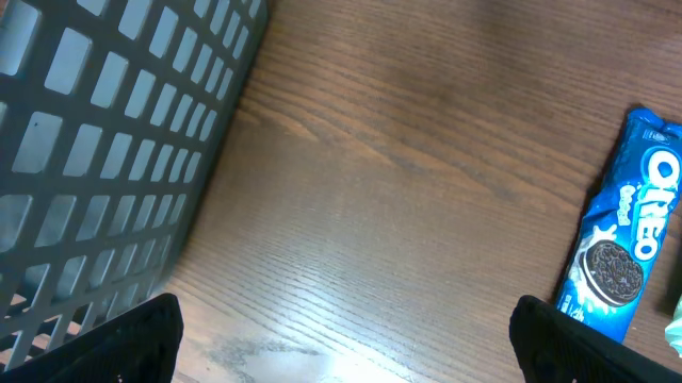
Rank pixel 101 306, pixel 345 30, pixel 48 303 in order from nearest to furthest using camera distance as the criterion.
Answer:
pixel 48 303 < pixel 101 306 < pixel 345 30

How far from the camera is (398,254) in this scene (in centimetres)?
30.8

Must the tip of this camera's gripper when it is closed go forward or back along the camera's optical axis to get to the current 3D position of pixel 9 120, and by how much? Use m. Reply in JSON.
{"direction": "forward", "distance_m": 0.036}

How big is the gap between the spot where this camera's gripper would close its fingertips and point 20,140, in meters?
0.15

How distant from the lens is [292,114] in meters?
0.33

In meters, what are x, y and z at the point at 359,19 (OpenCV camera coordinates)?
(0.014, -0.161, 0.321)

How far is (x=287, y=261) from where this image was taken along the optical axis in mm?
321

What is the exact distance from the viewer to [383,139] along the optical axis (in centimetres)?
31.4

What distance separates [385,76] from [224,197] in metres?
0.19

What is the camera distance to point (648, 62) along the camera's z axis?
28.7 cm

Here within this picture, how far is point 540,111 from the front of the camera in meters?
0.30

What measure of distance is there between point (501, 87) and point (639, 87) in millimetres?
111

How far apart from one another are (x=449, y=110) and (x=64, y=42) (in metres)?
0.27

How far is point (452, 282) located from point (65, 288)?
27.5cm

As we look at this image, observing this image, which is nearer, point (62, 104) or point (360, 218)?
point (62, 104)

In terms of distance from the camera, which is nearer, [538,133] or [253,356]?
[538,133]

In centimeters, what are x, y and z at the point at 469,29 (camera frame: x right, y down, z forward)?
(11.2, -14.6, 30.7)

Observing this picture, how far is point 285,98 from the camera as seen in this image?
0.33 m

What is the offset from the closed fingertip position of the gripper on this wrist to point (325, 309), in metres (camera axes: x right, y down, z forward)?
(-0.016, 0.073, 0.220)

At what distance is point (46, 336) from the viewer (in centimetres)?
20.2

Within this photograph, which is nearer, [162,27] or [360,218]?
[162,27]

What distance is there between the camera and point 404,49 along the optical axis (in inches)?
12.37

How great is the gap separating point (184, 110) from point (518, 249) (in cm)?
28.6

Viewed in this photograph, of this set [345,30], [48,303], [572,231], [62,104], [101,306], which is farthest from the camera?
[345,30]

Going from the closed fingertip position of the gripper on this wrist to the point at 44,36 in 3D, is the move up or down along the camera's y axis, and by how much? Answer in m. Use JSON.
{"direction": "up", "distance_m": 0.094}

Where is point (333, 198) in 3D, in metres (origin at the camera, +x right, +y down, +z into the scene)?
(-0.010, 0.005, 0.318)

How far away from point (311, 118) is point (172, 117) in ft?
0.42
